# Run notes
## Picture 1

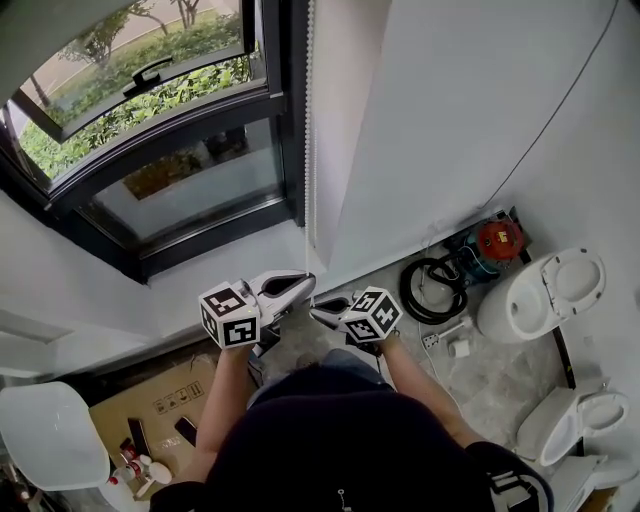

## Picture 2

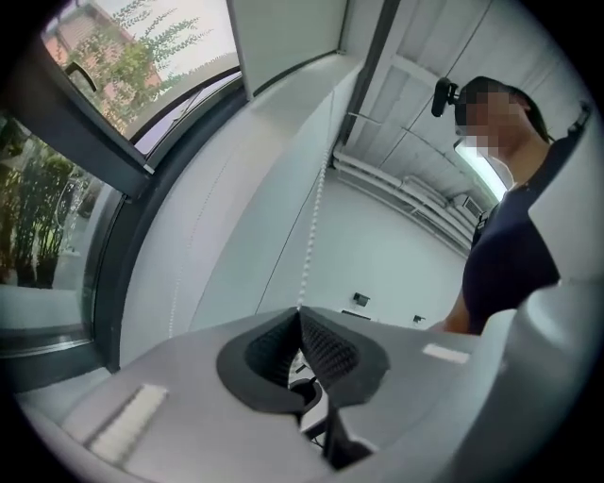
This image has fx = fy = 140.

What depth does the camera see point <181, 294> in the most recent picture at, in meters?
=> 0.23 m
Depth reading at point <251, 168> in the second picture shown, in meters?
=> 0.29 m
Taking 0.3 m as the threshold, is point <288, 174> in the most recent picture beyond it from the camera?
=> yes
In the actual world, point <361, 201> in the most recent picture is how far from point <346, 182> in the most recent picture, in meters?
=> 0.37 m
